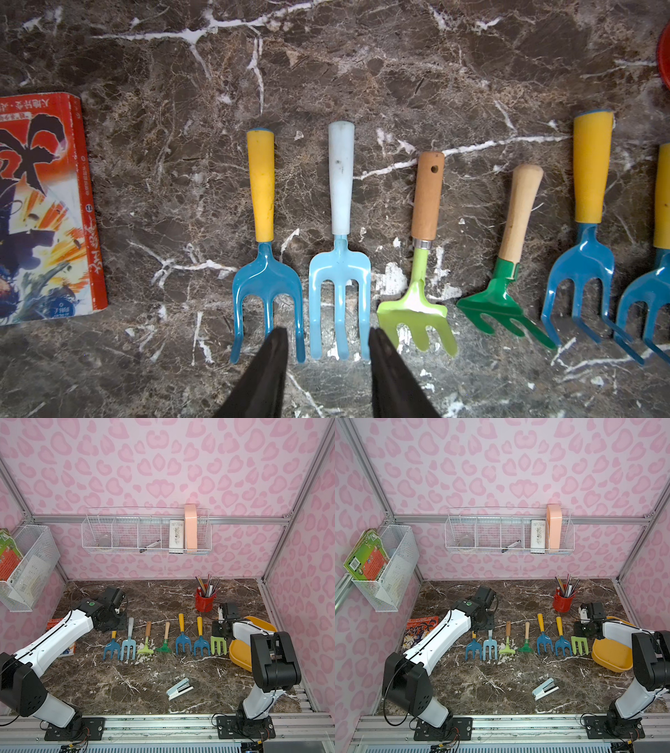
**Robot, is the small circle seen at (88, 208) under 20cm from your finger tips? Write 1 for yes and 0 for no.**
0

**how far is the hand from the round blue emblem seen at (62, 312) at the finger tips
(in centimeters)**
29.5cm

